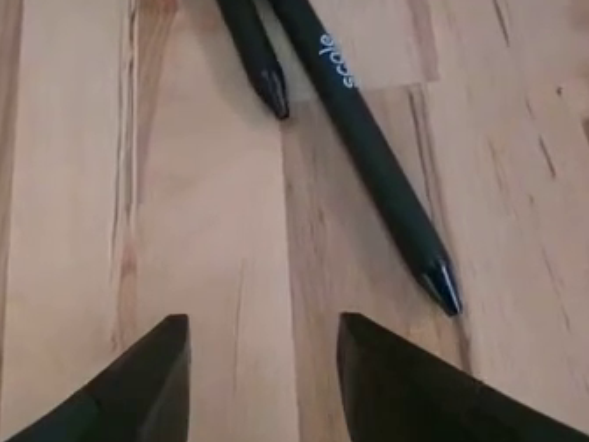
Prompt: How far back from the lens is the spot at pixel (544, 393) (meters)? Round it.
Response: 0.14

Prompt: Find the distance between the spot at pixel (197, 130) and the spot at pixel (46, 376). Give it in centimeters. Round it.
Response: 8

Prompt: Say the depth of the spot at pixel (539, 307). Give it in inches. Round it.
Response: 6

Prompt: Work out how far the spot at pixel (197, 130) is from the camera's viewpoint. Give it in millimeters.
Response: 168

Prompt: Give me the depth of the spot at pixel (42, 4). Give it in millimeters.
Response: 189

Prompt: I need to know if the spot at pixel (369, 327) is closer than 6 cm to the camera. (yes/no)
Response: no

